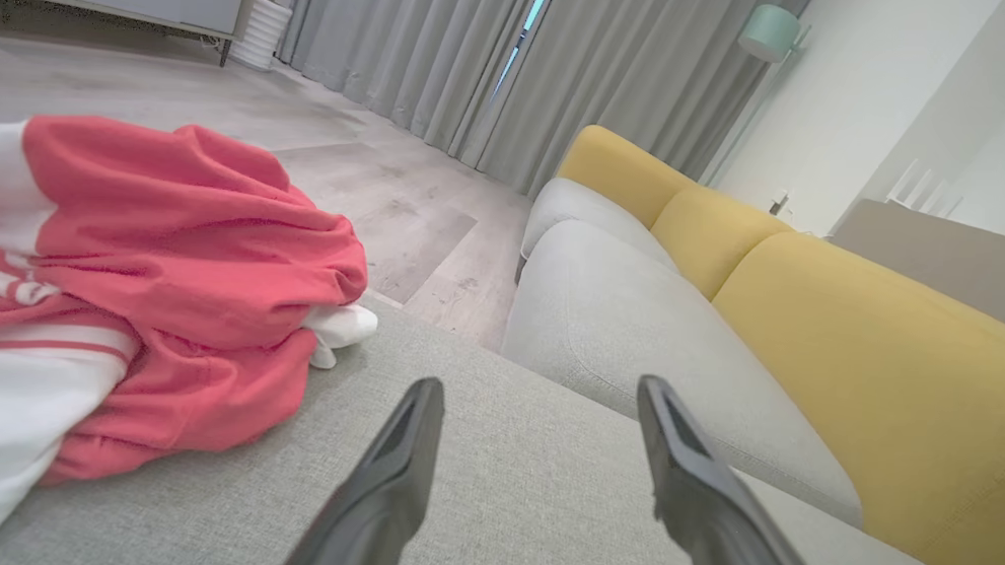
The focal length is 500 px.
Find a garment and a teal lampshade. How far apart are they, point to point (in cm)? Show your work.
Garment: at (165, 278), depth ~ 19.6 cm
Teal lampshade: at (769, 34), depth ~ 271.7 cm
Gap in the image plane ~ 226.5 cm
Depth gap = 271.7 - 19.6 = 252.1 cm
Distance = sqrt(gap in the image plane**2 + depth gap**2) = sqrt(226.5**2 + 252.1**2) = 338.9 cm
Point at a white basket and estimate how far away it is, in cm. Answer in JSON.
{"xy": [269, 17], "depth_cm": 254.1}
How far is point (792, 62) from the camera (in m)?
2.948
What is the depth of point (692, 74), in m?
3.288
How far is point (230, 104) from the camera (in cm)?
193.9
